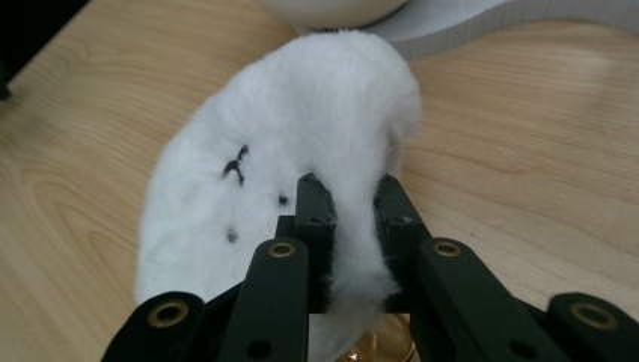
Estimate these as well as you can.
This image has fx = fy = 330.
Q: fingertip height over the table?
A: about 1.6 in
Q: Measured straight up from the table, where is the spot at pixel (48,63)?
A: about 0.0 in
